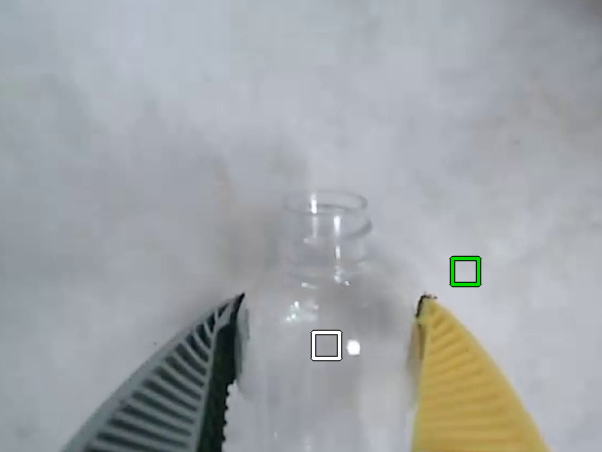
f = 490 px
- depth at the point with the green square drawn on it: 13.1 cm
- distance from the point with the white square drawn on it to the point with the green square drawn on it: 4.2 cm
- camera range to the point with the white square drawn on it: 12.5 cm
